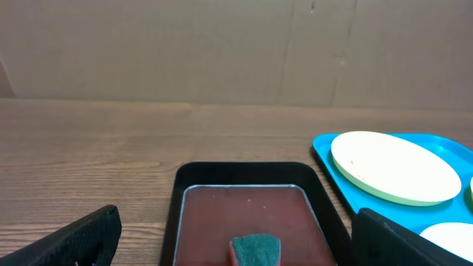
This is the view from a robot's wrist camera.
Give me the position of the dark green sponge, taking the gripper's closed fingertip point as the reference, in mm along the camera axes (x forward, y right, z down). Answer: (140, 18, 81)
